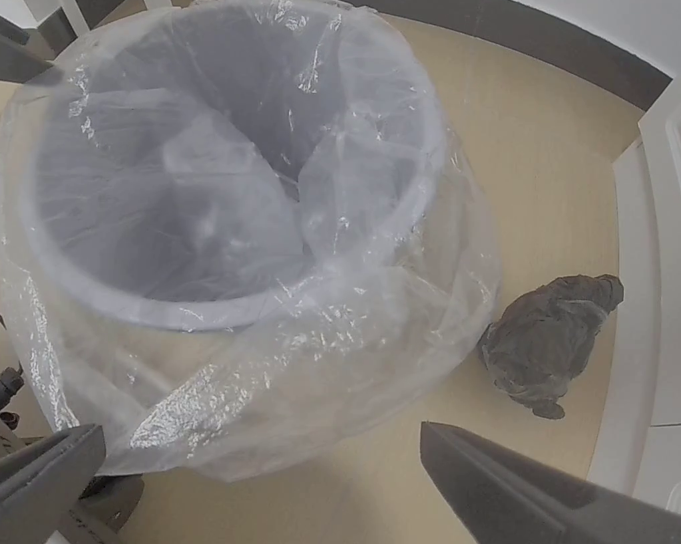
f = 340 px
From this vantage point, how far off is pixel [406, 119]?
~0.164 metres
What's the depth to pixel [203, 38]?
~0.202 metres
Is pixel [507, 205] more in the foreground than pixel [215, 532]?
No
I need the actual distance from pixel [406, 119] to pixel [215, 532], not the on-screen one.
~0.381 metres
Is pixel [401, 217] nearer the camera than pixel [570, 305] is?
Yes
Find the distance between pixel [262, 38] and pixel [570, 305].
~0.289 metres
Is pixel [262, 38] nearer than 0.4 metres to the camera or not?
Yes
